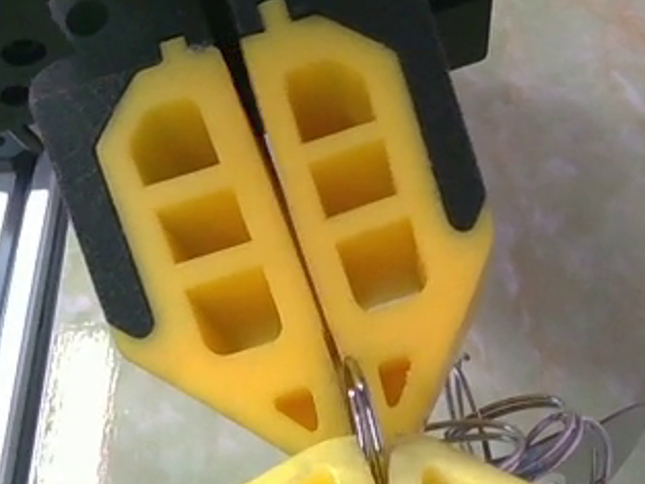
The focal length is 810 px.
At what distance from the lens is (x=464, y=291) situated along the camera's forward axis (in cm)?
10.7

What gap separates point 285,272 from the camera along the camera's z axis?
10.7cm

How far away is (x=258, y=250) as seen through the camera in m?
0.107

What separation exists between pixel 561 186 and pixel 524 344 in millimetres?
81

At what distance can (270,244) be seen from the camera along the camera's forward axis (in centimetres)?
10.7

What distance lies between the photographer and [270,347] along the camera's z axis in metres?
0.107

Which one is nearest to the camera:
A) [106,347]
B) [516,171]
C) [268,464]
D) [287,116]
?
[287,116]

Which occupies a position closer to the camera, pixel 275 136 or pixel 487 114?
pixel 275 136

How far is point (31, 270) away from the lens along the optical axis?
0.355 m

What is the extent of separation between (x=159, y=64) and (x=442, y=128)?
3.9 centimetres

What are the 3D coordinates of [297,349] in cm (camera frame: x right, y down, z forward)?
(-0.3, 1.4, 10.7)

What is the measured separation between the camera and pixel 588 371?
0.321 metres

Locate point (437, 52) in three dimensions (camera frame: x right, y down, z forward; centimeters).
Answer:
(1.6, -2.6, 10.6)

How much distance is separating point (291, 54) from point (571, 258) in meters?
0.266

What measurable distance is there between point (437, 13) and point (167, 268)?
0.077m

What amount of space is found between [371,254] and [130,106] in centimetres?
3.8

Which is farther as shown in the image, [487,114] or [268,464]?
[487,114]

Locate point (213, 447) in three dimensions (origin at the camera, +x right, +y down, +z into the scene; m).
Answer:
(-0.041, 0.077, 0.312)

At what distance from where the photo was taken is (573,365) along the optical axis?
0.322 metres

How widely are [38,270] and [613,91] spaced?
28.3 cm

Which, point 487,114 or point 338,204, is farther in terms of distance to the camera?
point 487,114

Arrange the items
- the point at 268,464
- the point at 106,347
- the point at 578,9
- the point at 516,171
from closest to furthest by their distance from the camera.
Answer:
1. the point at 268,464
2. the point at 106,347
3. the point at 516,171
4. the point at 578,9

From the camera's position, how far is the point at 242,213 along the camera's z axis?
4.25 inches
